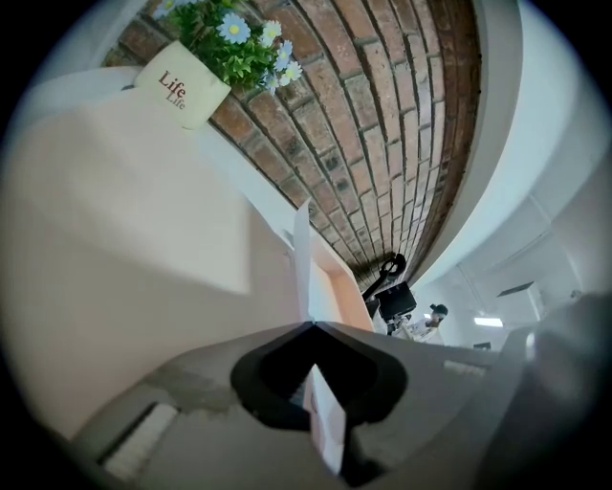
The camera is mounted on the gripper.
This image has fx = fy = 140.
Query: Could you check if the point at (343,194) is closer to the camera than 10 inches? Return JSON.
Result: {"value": false}
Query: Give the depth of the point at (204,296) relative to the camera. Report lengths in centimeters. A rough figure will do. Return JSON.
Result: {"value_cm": 9}
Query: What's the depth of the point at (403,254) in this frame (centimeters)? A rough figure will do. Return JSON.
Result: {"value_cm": 99}
